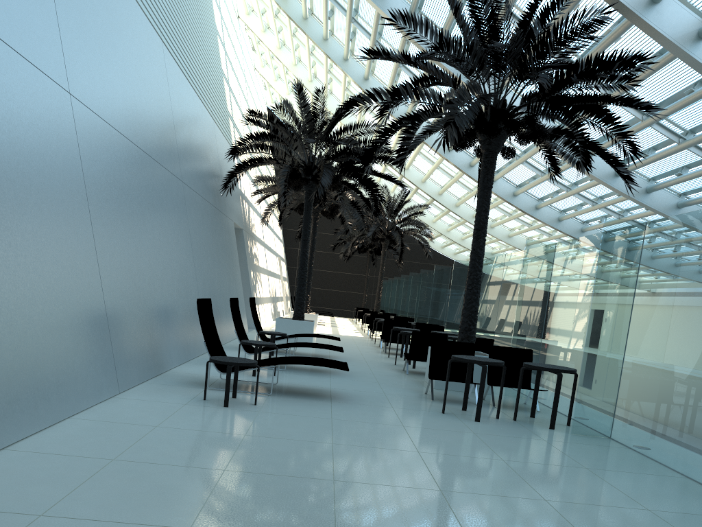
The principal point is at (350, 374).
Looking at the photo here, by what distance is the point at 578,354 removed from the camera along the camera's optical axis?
8602 millimetres

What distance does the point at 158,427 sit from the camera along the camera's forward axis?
5.54 meters

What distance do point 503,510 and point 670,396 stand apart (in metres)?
3.11

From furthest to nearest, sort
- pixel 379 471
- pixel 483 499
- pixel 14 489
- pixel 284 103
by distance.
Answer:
pixel 284 103
pixel 379 471
pixel 483 499
pixel 14 489

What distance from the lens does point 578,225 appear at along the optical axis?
72.0 feet

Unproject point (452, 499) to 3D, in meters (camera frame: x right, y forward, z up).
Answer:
(0.74, 4.37, -0.91)

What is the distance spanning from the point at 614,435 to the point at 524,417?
4.16 feet

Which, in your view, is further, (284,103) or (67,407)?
(284,103)

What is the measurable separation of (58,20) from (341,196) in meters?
12.3

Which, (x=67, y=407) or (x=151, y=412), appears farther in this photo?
(x=151, y=412)

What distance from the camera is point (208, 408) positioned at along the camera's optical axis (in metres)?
6.60

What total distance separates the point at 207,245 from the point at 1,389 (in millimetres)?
9176

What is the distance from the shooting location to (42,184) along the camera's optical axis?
553 cm

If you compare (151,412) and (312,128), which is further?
(312,128)

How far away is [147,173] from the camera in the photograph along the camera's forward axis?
903 centimetres

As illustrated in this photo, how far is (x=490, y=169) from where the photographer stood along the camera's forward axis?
10230 mm

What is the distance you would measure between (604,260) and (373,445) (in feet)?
12.4

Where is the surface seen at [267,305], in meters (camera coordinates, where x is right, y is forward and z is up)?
(-3.42, 24.32, 2.81)

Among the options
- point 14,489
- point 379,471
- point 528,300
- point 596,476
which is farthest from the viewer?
point 528,300

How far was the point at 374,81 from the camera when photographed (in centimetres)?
2101

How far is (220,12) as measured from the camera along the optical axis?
2016 centimetres

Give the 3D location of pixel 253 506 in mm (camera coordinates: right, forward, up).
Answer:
(-623, 3809, -836)

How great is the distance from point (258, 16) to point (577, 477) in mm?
27470
